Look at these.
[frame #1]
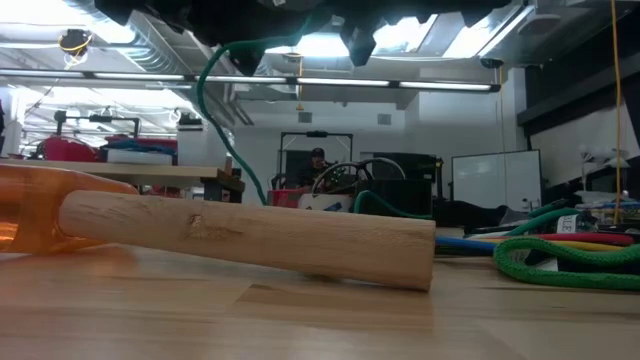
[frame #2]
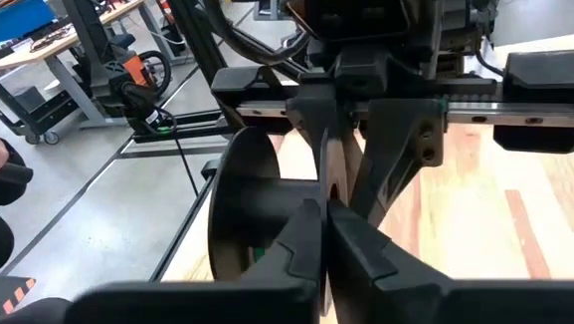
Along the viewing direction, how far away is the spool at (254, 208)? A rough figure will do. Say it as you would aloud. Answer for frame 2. five inches
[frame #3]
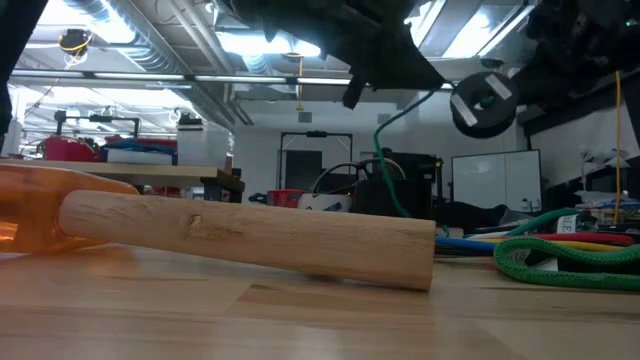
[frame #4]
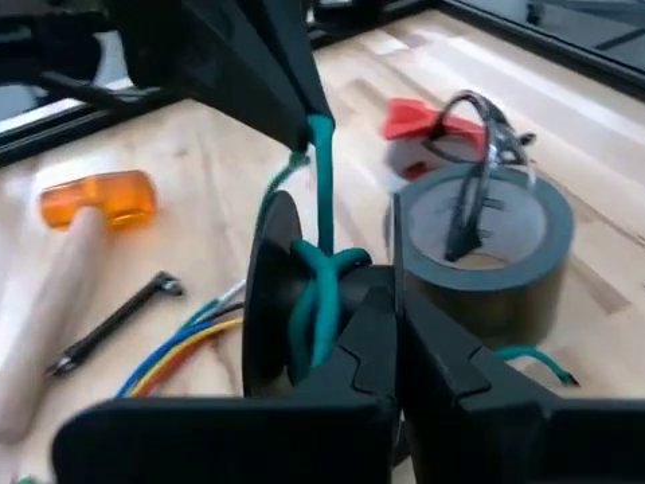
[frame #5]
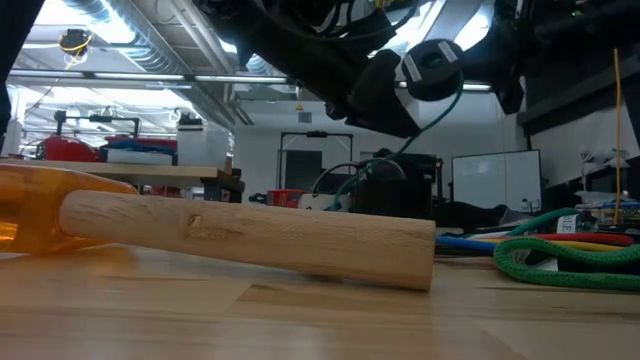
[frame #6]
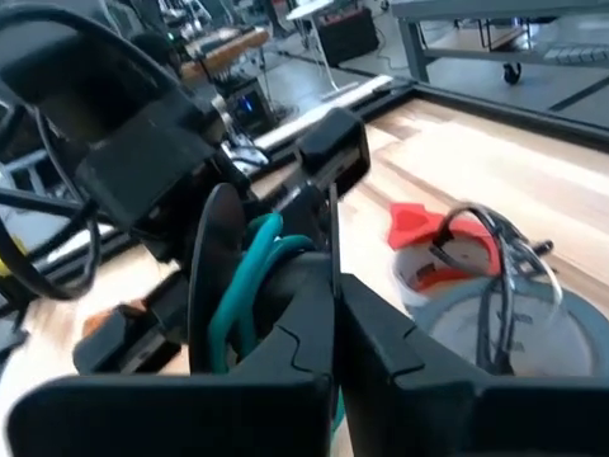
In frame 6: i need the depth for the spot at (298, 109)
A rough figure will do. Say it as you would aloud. one hundred thirty-two inches
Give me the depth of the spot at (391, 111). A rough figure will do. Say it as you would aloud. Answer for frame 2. six inches
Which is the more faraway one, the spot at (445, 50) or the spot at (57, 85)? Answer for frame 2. the spot at (57, 85)
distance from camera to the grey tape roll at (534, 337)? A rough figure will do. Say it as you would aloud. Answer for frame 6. nine inches
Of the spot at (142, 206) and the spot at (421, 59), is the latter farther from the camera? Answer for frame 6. yes
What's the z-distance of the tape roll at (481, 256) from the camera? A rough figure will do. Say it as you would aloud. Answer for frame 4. nine inches
